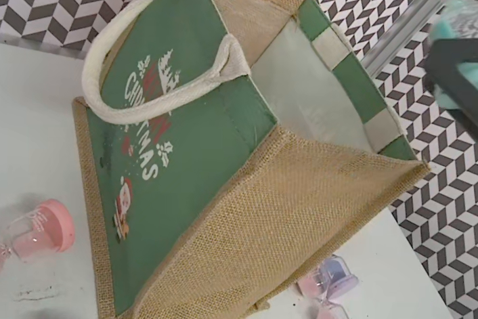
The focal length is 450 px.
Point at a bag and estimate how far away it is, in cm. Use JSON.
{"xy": [250, 154], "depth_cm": 28.5}
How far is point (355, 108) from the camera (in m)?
0.455
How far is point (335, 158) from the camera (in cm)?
30.8
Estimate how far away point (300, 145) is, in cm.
28.2
